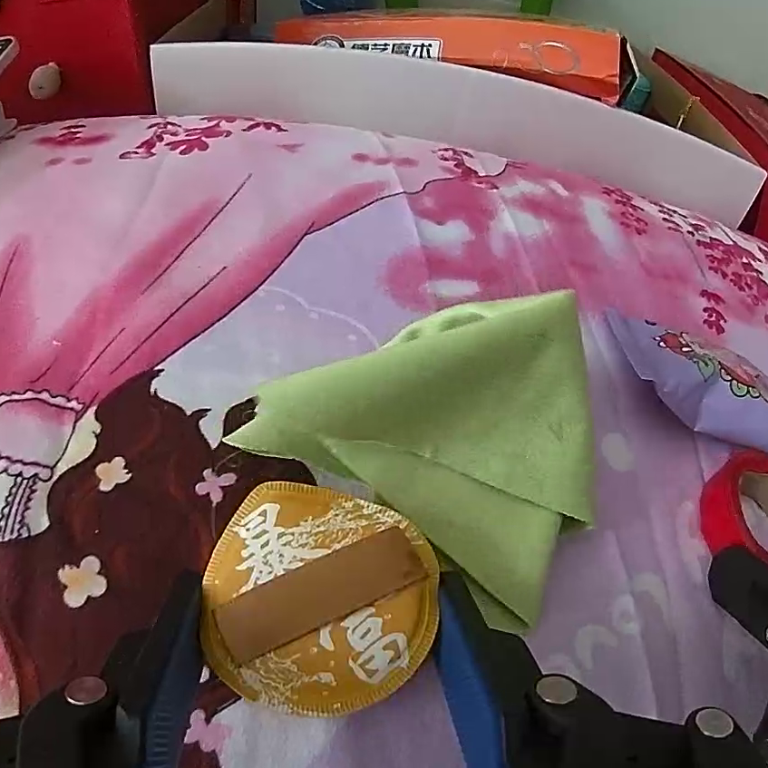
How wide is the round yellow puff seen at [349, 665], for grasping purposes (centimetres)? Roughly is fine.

That'd be about 5 centimetres.

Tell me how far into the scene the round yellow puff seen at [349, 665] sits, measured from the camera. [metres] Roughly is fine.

0.10 metres, roughly.

